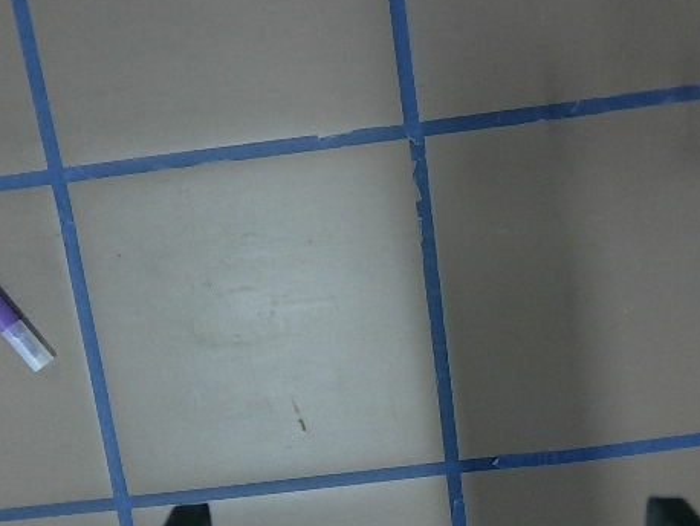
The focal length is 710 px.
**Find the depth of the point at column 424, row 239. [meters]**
0.475

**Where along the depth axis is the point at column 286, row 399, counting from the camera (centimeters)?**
50.0

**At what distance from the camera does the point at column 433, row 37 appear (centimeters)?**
45.0

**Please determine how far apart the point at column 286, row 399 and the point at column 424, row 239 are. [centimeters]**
14.9

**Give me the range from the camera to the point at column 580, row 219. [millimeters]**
467

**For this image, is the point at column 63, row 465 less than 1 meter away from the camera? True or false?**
True.

